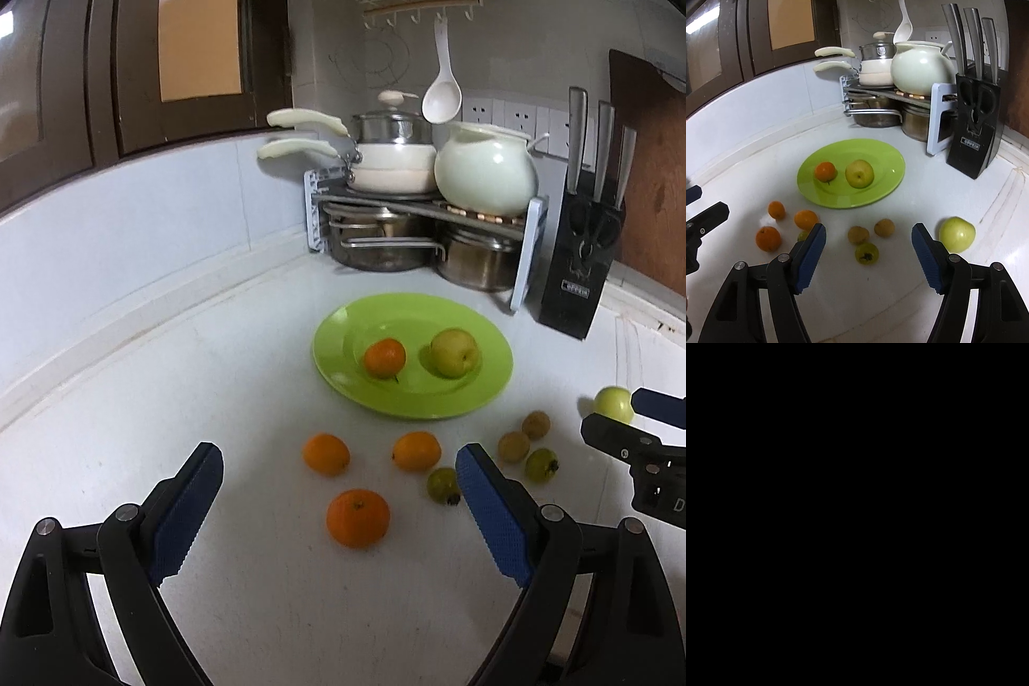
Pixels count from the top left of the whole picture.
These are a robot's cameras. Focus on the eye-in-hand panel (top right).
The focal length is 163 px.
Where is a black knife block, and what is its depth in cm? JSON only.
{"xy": [976, 127], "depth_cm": 24.3}
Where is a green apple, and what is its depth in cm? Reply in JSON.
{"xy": [956, 234], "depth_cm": 16.8}
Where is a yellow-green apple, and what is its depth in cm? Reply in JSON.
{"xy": [859, 173], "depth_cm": 27.2}
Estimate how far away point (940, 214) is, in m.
0.242
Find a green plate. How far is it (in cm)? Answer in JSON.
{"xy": [887, 161], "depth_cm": 34.2}
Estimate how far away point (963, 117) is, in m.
0.262
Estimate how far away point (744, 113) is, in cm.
39.3
